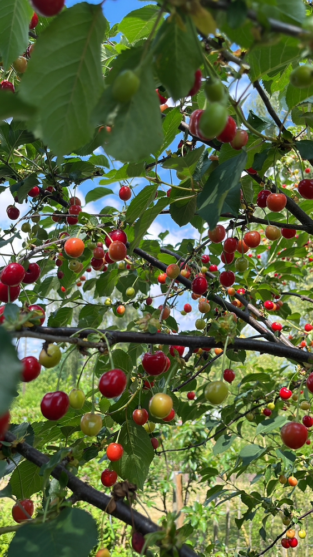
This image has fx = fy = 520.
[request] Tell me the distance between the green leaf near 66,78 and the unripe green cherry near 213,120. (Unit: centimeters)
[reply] 7.8 centimetres
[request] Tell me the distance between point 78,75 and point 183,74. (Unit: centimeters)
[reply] 5.2 centimetres
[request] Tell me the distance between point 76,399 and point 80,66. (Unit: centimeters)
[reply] 19.2 centimetres
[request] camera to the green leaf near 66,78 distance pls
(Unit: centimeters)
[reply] 25.1 centimetres
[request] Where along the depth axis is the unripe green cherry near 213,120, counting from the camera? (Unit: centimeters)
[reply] 22.3 centimetres
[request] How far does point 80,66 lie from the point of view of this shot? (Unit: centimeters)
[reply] 25.2 centimetres
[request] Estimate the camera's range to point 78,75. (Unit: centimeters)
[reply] 25.3 centimetres
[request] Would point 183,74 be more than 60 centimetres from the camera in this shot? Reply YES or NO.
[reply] NO
